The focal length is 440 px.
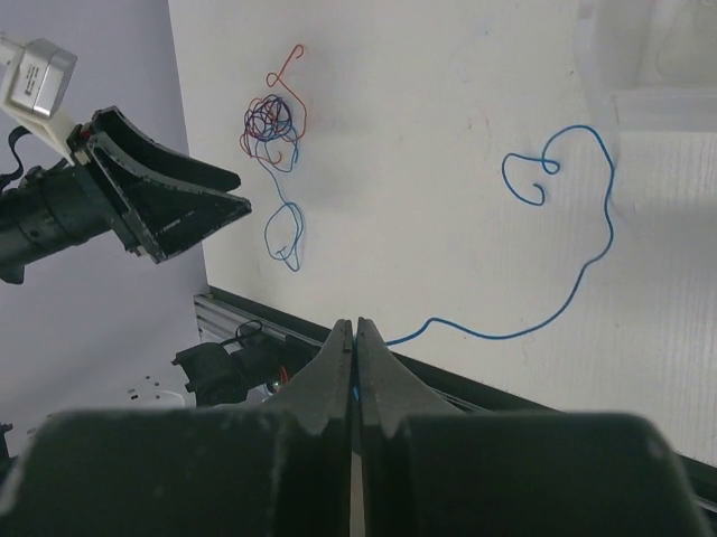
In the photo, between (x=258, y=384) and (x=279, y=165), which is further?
(x=258, y=384)

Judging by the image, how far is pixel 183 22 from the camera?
70.4 centimetres

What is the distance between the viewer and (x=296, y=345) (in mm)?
638

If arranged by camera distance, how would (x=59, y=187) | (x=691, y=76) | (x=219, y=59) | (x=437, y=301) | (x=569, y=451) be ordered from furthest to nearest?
(x=219, y=59) → (x=437, y=301) → (x=59, y=187) → (x=691, y=76) → (x=569, y=451)

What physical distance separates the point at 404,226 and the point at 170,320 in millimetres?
645

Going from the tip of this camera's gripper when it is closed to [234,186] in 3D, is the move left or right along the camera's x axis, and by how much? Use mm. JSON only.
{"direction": "left", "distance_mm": 116}

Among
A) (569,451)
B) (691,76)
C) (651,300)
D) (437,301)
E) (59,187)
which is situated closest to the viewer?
(569,451)

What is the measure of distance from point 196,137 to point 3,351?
473 mm

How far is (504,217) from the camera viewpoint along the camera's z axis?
14.00 inches

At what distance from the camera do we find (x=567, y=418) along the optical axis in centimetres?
3.3

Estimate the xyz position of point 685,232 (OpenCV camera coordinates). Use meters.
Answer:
(0.201, -0.026, 0.267)

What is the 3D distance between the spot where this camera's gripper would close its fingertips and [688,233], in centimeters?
23.8

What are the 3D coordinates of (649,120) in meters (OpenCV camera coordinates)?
(0.171, -0.091, 0.255)

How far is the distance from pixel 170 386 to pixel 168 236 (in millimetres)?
300

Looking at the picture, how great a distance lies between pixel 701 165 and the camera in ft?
0.835

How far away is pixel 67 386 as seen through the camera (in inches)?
30.65

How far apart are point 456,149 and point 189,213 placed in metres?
0.226

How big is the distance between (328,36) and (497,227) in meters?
0.280

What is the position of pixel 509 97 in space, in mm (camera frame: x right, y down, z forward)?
(114, -135, 332)

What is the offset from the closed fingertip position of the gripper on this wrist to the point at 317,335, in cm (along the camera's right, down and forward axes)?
(-5.6, 6.5, 44.8)

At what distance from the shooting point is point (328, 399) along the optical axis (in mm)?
80

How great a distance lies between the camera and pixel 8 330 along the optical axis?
706 mm

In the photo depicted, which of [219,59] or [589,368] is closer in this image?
[589,368]

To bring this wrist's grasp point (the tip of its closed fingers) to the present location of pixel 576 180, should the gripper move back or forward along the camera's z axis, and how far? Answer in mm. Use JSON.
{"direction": "forward", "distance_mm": 159}

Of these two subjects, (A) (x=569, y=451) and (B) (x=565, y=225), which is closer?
(A) (x=569, y=451)

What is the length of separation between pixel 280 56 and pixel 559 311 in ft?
1.423

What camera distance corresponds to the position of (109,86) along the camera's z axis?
2.473 feet
